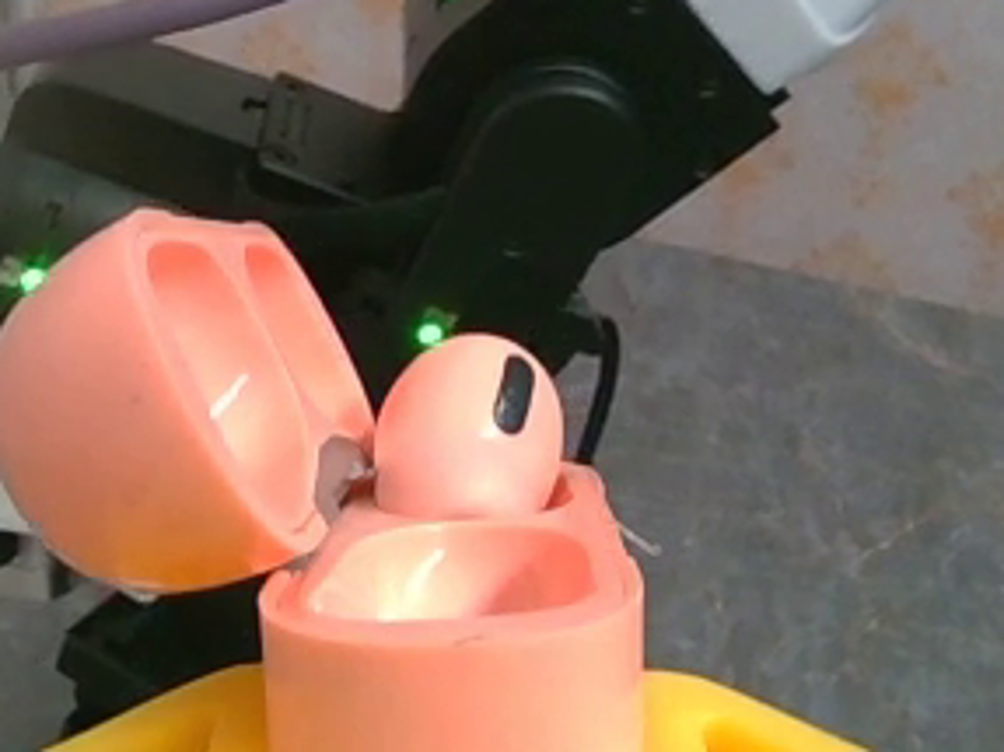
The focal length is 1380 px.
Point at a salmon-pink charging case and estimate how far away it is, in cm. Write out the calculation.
Position in the image: (176, 400)
Edges: (88, 244), (254, 575)
Size in the image = √((254 − 88)² + (575 − 244)²) = 370 px
True size ≈ 1.9 cm
Distance = focal length × true size / size in the image = 1380 × 1.9 / 370 = 7.1 cm
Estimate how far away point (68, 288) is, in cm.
7.1
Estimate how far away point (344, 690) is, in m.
0.068
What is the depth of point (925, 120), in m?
0.706
